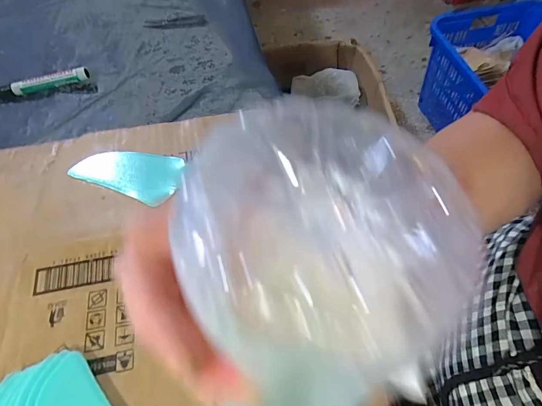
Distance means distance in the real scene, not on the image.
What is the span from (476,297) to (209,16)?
1.766 feet

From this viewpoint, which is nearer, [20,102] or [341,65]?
[20,102]

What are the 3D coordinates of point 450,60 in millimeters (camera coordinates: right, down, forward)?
(586, -464, 1103)

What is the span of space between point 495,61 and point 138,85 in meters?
1.257

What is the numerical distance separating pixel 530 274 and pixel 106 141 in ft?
1.421

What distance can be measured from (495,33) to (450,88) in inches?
10.40

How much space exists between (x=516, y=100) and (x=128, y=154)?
0.354 m

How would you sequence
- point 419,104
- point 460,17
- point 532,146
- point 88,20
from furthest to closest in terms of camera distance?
1. point 419,104
2. point 460,17
3. point 88,20
4. point 532,146

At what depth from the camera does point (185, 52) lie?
498 millimetres

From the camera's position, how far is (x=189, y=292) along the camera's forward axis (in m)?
0.115

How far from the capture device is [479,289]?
1.112 feet

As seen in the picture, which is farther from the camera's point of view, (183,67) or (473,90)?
(473,90)

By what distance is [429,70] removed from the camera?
117.0 centimetres

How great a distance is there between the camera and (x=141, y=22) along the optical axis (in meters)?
0.556

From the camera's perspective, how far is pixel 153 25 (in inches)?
21.79

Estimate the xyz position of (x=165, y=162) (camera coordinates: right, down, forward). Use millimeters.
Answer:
(-114, -44, 373)

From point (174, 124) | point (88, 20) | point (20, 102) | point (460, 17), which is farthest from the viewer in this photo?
point (460, 17)

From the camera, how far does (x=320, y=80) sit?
1.086 m

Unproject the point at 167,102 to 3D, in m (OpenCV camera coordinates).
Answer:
(-0.133, -0.130, 0.448)

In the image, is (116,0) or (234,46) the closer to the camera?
(234,46)

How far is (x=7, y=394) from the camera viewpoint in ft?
0.818

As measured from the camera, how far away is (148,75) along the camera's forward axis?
0.478 meters

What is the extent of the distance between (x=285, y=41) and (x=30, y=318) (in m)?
1.638
